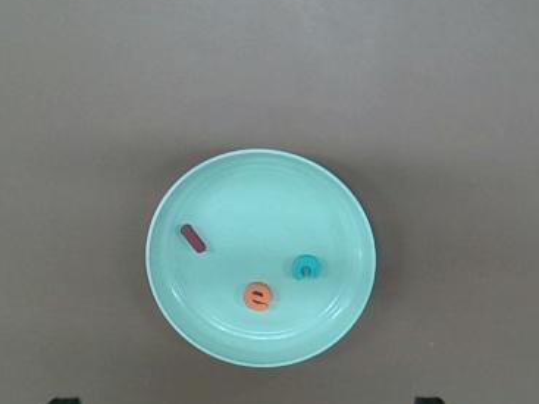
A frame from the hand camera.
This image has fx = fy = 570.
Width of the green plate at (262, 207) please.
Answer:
19.7 centimetres
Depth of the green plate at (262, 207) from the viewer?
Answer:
50.1 centimetres
